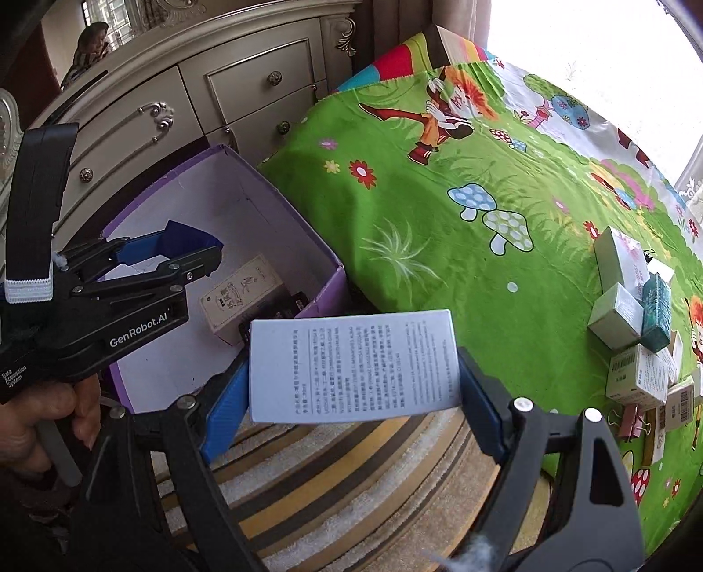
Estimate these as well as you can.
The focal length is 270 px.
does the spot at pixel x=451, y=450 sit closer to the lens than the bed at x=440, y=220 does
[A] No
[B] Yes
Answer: [B] Yes
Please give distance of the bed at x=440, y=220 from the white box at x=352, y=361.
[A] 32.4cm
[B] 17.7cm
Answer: [B] 17.7cm
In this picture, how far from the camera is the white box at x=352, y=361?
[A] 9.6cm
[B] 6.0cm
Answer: [A] 9.6cm
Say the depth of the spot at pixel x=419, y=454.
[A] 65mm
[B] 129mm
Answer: [B] 129mm
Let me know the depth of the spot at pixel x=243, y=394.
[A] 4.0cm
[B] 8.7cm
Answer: [B] 8.7cm
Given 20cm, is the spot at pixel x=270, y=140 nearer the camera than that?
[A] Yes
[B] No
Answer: [B] No
